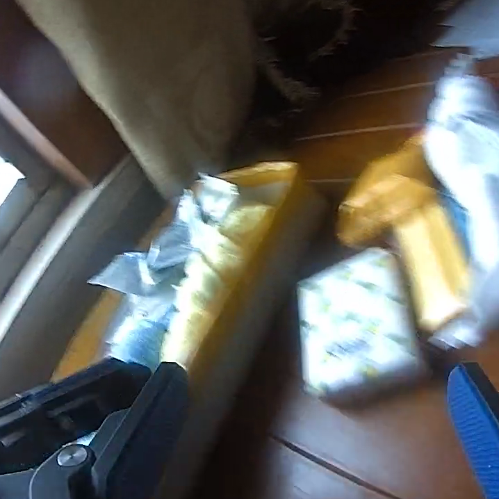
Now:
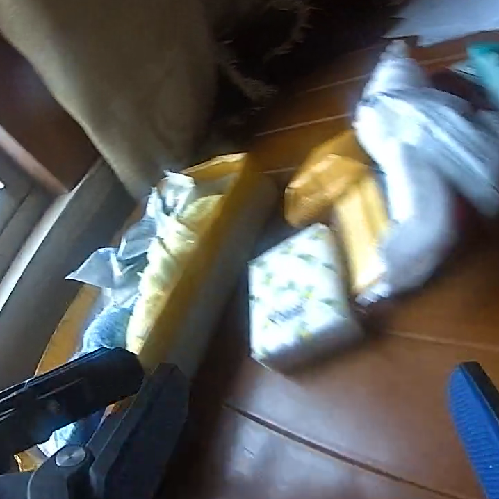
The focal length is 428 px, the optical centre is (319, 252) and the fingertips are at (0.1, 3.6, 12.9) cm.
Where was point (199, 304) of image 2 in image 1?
[242, 325]
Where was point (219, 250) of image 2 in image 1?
[265, 266]
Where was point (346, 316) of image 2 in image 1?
[414, 354]
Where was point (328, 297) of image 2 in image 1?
[395, 333]
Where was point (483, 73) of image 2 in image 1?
out of view
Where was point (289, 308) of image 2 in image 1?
[350, 341]
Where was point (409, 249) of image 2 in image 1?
[498, 293]
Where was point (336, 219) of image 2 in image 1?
[397, 243]
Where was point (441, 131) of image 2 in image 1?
out of view
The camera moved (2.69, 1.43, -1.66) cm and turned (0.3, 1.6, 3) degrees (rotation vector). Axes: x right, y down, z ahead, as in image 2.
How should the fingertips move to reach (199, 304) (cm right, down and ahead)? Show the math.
Match in image 1: (242, 325)
Lens distortion: too large to triangulate
Estimated depth: about 26.9 cm
Right of the camera: about -7.8 cm
Down from the camera: about 3.4 cm
Offset = (right, down, depth) - fingertips = (-7.8, 3.4, 26.9) - (0.1, 3.6, 12.9) = (-7.9, -0.2, 14.0) cm
Would the fingertips close on that exact spot? no
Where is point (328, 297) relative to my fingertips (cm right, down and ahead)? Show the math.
Match in image 1: (395, 333)
Lens distortion: small
With the camera's turn undone = (395, 333) rotated by (-0.3, -1.6, -3) degrees = (387, 331)
Disparity in x = 387 - 328 = 59 px
Pixels from centre = 387 - 319 = 68 px
Depth = (focal length * move right - pixels from centre * move ahead) / disparity = (428 * 2.69 - 68 * (-1.66)) / 59 = (1151.32 - (-112.88)) / 59 = 1264.2 / 59 = 21.4 cm
Right of the camera = (x - centre x) * depth / focal length = (328 - 319) * 21.4 / 428 = 0.5 cm
Down from the camera = (y - centre y) * depth / focal length = (297 - 252) * 21.4 / 428 = 2.2 cm
Offset = (right, down, depth) - fingertips = (0.5, 2.2, 21.4) - (0.1, 3.6, 12.9) = (0.4, -1.4, 8.5) cm
Would the fingertips close on that exact spot? no
